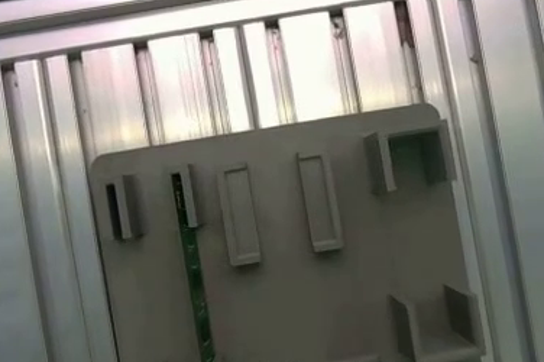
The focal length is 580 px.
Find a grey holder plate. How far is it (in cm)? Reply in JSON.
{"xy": [410, 180], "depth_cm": 33.8}
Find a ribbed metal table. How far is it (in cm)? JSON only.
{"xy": [6, 252], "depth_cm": 33.4}
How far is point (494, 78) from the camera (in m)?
0.35
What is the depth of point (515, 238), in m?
0.35
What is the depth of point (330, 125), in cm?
33.6
